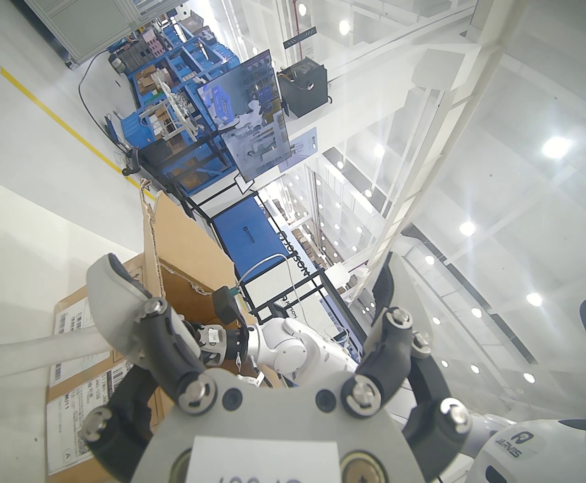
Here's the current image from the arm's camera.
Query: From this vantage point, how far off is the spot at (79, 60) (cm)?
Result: ~179.6 cm
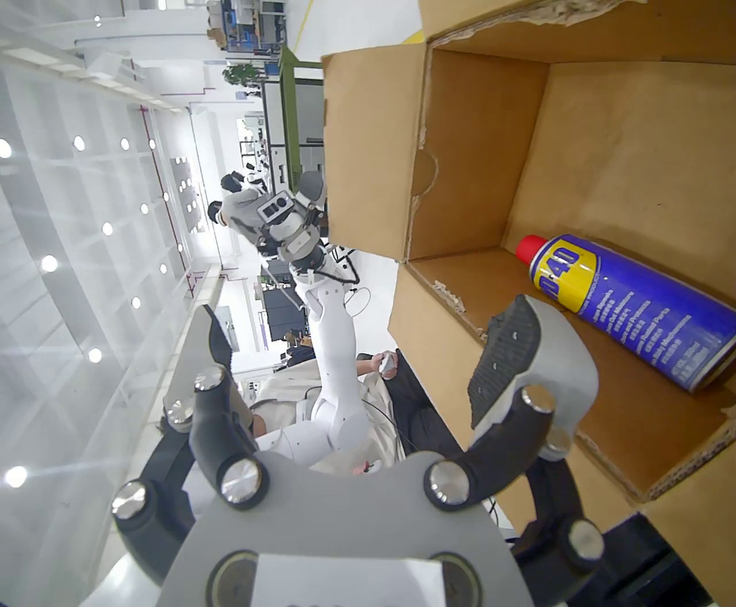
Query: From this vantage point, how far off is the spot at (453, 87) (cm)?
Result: ~26.0 cm
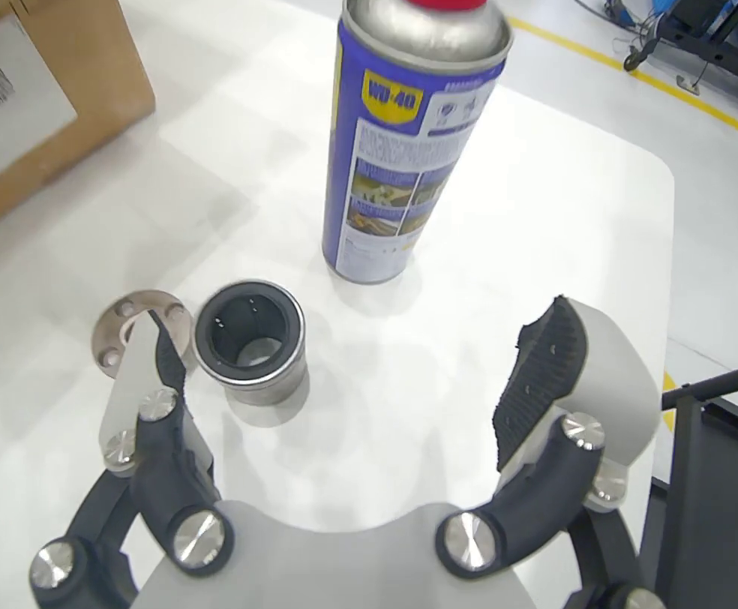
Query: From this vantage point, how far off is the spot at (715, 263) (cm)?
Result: ~118.3 cm
